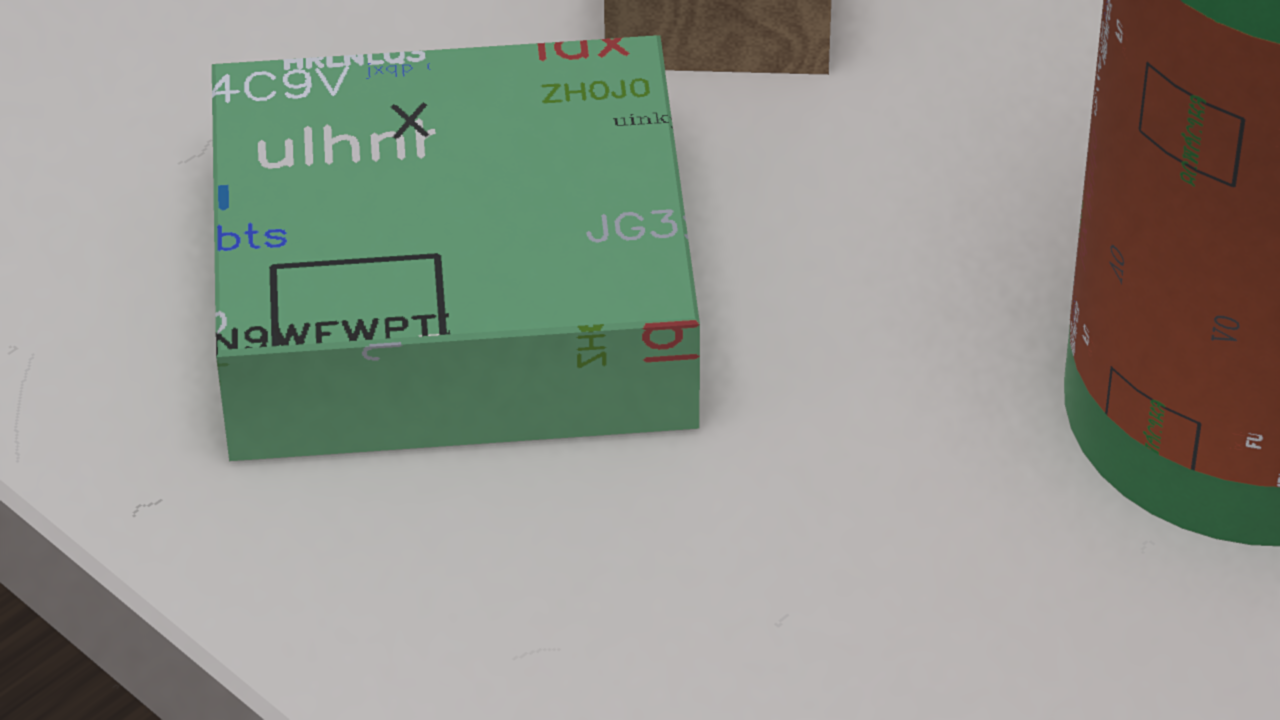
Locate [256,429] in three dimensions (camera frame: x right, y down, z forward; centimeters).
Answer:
(-6.5, 1.2, 65.4)

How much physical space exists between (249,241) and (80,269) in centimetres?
4.9

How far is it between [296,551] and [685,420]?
7.1 centimetres

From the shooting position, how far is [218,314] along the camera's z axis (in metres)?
0.65

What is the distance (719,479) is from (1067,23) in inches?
5.34

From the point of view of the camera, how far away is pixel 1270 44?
0.57 metres

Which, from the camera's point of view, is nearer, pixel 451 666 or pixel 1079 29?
pixel 451 666

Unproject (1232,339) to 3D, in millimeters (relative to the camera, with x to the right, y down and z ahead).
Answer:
(94, -3, 612)

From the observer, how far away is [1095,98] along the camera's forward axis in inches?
24.31

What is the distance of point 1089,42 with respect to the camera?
2.405ft

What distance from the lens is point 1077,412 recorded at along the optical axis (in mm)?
658

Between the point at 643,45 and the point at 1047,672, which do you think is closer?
the point at 1047,672

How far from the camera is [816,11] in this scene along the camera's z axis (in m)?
0.72

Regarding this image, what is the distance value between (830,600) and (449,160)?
0.344ft

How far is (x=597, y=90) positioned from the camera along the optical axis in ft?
2.24

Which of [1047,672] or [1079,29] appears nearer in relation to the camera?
[1047,672]

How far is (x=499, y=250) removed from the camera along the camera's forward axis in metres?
0.66

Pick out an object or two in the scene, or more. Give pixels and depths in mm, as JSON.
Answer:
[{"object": "box", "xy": [450, 249], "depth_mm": 656}]
